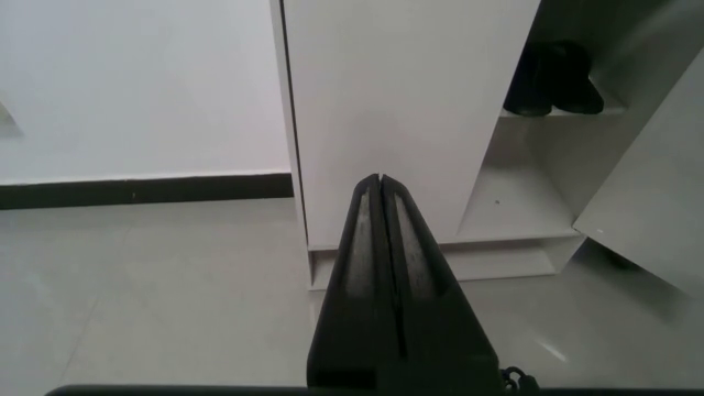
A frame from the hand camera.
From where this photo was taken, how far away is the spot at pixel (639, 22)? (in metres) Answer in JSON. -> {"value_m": 0.508}
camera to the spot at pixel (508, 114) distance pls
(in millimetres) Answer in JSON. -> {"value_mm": 525}
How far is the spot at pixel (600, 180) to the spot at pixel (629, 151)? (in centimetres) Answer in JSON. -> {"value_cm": 9.3}
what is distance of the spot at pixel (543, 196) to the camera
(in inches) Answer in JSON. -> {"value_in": 27.5}
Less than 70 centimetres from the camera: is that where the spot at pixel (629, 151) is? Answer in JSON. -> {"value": true}
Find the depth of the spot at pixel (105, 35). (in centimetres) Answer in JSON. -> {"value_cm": 59.5}
